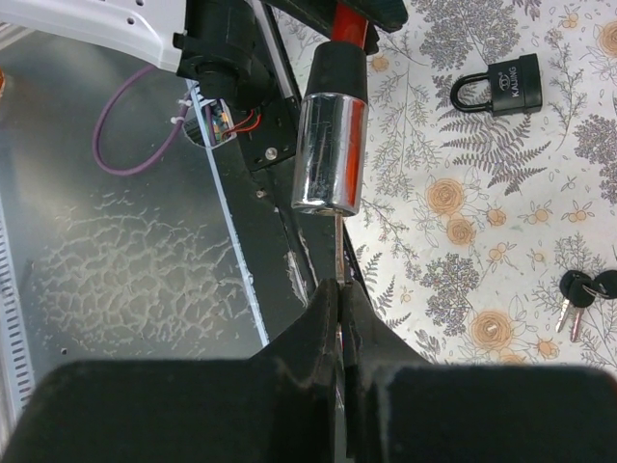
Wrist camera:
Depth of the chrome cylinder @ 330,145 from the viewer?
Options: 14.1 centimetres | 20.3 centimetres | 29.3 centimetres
14.1 centimetres
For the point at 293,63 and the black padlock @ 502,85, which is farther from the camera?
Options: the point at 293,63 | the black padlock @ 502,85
the point at 293,63
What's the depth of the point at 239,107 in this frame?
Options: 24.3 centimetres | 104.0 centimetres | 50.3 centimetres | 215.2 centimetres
50.3 centimetres
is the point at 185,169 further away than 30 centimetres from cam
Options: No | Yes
Yes
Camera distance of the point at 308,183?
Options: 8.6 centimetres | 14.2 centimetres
14.2 centimetres
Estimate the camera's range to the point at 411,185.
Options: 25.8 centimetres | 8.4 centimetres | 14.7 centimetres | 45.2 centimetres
45.2 centimetres
